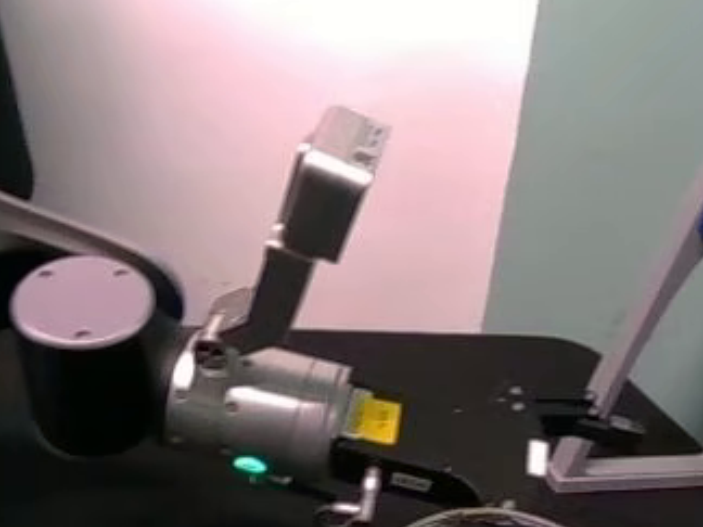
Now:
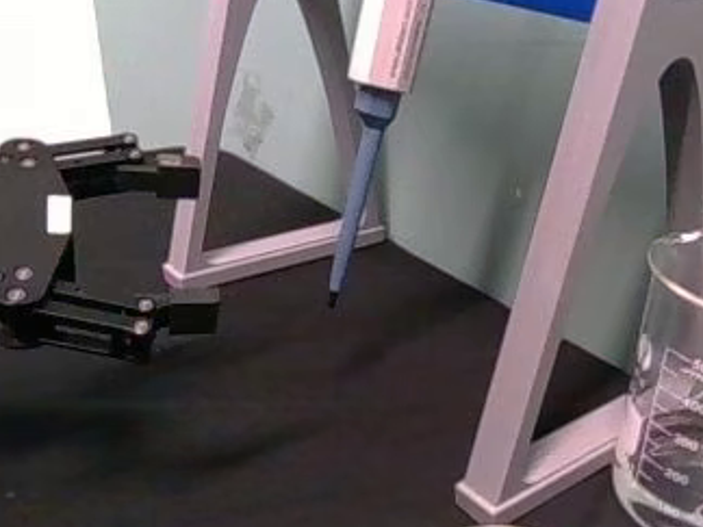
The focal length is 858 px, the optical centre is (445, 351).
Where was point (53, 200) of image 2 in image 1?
[533, 444]
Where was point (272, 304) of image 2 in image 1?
out of view
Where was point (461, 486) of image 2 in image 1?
out of view
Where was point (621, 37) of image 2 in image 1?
out of view
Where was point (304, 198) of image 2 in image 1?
[670, 423]
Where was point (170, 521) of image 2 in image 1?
out of view
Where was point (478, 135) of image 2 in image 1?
out of view
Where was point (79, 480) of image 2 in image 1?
out of view
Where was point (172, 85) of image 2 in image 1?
[560, 282]
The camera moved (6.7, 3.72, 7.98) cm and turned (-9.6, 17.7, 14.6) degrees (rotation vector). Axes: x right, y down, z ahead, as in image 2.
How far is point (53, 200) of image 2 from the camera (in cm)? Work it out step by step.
Match in image 1: (533, 444)
Lens distortion: small
Corrected for the turn = (533, 444) rotated by (9.6, -17.7, -14.6) degrees = (270, 309)
Parallax in x = 270 - 53 = 217 px
Pixels from centre = 270 - 445 = -175 px
Depth = (focal length * move right - pixels from centre * move ahead) / parallax = (858 * 6.7 - (-175) * 7.98) / 217 = (5748.6 - (-1396.5)) / 217 = 7145.1 / 217 = 32.9 cm
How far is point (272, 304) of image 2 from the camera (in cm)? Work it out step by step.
Match in image 1: out of view, so can't triangulate
Estimated depth: about 54.0 cm
